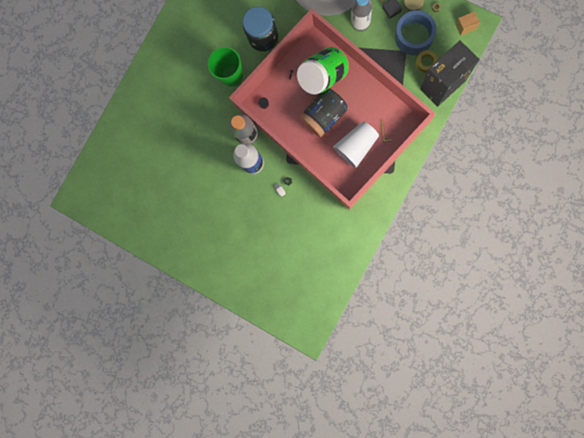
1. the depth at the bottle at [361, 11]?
Around 1.34 meters.
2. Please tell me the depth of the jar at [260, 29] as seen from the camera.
Estimated at 1.36 meters.
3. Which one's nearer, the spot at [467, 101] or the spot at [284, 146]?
The spot at [284, 146] is closer.
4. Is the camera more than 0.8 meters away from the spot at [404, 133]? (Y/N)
Y
